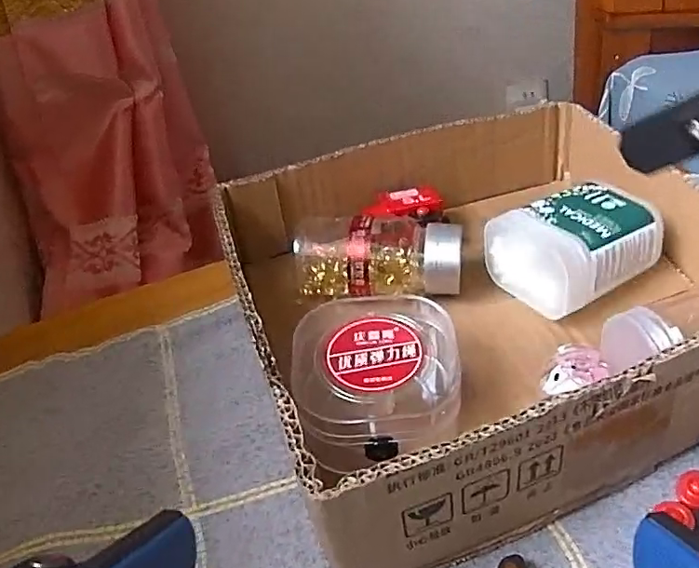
(1) distance camera the spot at (x=393, y=359)
Use cm. Tell me briefly.
Solution: I'd say 30.3 cm.
(2) Am I right that the spot at (x=478, y=252) is closer to the camera than the spot at (x=693, y=385), or not? Answer yes or no.
Solution: no
(3) am i right that the spot at (x=369, y=220) is further from camera than the spot at (x=608, y=27)
Answer yes or no.
Solution: no
(4) How far would I have to move to get from the spot at (x=608, y=27) to the spot at (x=393, y=359) in a straight line in cm? Tell me briefly.
Solution: It comes to 94.4 cm.
(5) Of the spot at (x=554, y=520) and the spot at (x=108, y=178), which has the smaller depth? Tell me briefly.
Solution: That would be the spot at (x=554, y=520).
